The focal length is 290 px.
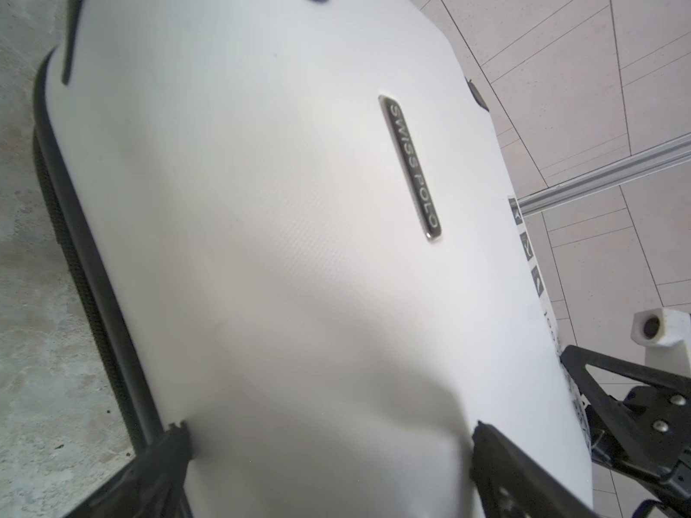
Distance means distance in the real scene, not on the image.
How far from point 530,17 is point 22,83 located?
1.699 feet

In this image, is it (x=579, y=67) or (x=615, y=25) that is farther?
(x=579, y=67)

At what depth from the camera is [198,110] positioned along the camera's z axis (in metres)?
0.08

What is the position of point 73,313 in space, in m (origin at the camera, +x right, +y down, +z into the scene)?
(-0.188, 0.035, 0.185)

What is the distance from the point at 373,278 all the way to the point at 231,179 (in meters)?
0.05

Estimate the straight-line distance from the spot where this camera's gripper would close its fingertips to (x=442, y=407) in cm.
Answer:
4.1

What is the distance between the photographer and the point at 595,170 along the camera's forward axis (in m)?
0.65

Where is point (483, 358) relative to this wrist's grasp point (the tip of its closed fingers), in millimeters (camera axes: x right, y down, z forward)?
(66, -15, 36)

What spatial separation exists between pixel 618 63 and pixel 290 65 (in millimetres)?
561

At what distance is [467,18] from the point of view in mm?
383

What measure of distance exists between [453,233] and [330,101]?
0.258 ft

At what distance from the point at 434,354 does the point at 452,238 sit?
5.7cm

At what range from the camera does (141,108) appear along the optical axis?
3.19 inches

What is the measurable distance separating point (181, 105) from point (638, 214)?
0.82 metres

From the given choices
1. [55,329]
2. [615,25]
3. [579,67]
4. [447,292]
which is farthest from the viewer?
[579,67]

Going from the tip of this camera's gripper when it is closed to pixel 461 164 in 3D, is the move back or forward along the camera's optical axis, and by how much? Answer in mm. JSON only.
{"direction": "forward", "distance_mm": 85}

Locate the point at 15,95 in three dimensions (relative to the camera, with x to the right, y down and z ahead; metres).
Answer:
(-0.235, -0.110, 0.196)

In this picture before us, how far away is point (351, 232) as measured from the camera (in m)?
0.09

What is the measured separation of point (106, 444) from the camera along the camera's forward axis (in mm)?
178

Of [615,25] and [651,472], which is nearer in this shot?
[651,472]

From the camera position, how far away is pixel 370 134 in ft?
0.37

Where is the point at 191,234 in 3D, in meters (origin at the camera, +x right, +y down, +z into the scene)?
(-0.043, -0.006, 0.079)

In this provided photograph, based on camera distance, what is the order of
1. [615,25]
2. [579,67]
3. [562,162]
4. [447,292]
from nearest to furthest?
[447,292], [615,25], [579,67], [562,162]

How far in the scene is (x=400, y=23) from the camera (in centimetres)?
17.0

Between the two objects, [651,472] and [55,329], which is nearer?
[55,329]

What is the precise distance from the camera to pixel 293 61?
97 millimetres

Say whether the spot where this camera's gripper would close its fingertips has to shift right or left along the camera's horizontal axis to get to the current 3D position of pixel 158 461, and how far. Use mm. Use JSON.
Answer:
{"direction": "left", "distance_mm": 40}
